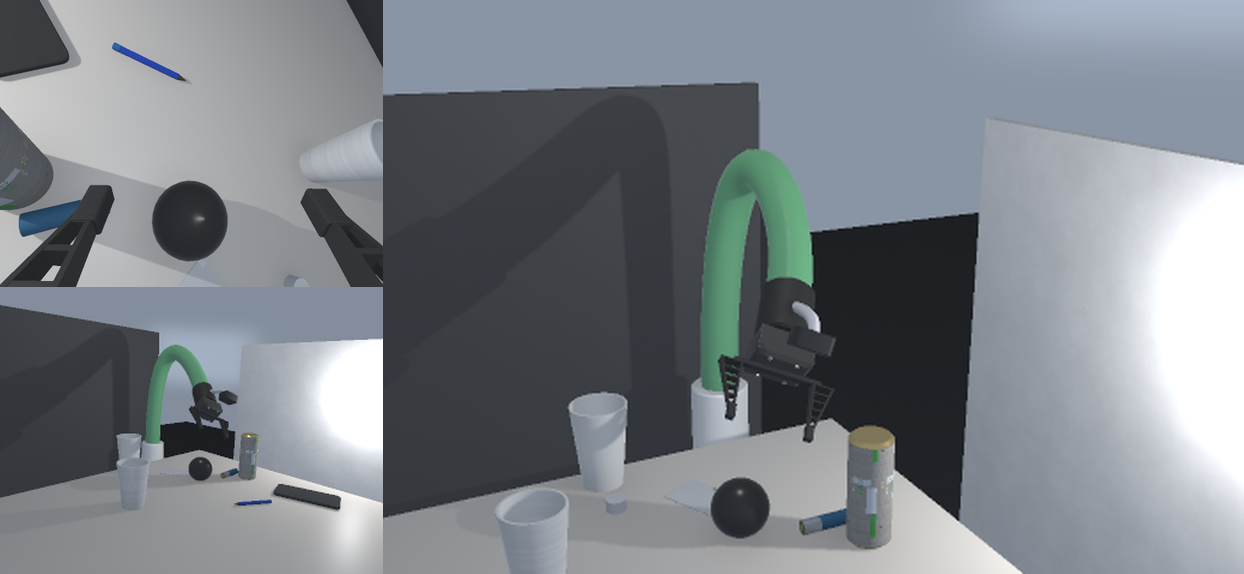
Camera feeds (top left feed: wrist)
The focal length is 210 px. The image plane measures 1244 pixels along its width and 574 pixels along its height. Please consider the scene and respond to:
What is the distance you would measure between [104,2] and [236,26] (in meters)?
0.213

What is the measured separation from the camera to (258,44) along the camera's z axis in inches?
14.62

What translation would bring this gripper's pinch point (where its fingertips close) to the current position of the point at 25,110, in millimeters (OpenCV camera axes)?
(-167, -55, 105)

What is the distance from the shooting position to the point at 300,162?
0.318m

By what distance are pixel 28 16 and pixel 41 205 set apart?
19.5 cm

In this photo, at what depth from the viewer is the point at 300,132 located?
1.126ft

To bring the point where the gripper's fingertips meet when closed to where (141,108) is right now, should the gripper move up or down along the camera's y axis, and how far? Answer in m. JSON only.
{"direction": "up", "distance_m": 0.064}

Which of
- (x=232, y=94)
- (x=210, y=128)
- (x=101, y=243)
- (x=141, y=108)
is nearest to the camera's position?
(x=101, y=243)

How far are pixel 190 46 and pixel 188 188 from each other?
0.729 ft

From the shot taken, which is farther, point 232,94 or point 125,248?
point 232,94

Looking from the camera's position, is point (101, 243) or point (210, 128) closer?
point (101, 243)

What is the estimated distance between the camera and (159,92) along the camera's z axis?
10.34 inches

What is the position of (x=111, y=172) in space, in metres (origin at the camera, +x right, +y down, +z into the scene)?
(-0.081, 0.030, 0.212)

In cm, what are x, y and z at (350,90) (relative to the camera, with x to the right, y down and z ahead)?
(34.1, -11.3, 44.7)

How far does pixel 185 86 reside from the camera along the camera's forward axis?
0.281 metres

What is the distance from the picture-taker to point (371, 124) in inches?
9.36

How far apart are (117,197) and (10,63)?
165 mm

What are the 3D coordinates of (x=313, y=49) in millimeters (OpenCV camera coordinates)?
(259, -200, 441)

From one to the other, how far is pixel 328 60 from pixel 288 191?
33.3 centimetres

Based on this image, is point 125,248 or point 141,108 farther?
point 141,108

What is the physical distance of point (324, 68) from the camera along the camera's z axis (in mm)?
433

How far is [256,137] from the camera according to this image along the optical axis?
0.992 ft

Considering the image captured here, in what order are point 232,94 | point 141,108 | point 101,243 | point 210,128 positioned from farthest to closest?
1. point 232,94
2. point 210,128
3. point 141,108
4. point 101,243

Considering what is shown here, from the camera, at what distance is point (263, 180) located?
284 mm

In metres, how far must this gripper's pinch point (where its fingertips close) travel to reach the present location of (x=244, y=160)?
0.199

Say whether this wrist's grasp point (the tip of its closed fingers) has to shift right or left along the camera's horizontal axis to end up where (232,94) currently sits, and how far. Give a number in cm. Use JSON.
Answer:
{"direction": "right", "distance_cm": 5.3}

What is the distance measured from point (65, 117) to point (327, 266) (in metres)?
0.372
